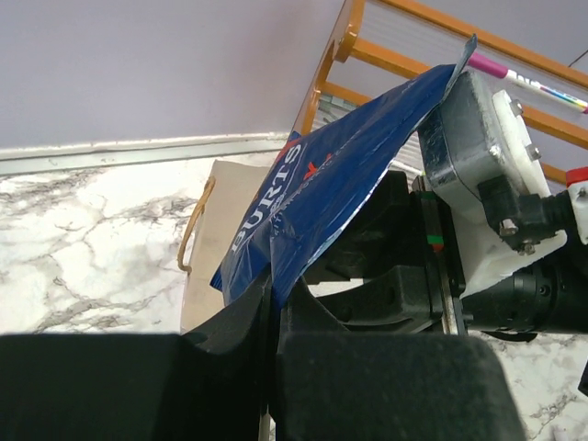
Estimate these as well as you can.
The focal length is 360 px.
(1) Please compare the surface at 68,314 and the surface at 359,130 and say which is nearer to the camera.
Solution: surface at 359,130
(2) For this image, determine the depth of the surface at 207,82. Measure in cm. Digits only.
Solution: 47.6
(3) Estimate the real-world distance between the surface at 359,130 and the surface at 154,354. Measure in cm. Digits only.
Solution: 10.5
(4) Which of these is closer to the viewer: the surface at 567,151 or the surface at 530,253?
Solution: surface at 530,253
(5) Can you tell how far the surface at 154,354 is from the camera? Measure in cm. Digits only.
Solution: 3.2
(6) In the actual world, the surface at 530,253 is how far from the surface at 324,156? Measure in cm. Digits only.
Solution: 7.7
